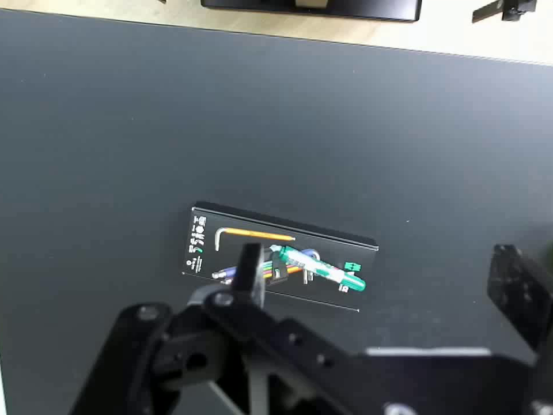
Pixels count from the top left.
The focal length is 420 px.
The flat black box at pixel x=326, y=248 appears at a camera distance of 54.3 cm.
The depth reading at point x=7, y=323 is 64.4 cm.
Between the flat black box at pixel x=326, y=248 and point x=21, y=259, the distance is 42.6 cm.
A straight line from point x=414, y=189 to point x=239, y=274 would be 46.0 cm long.
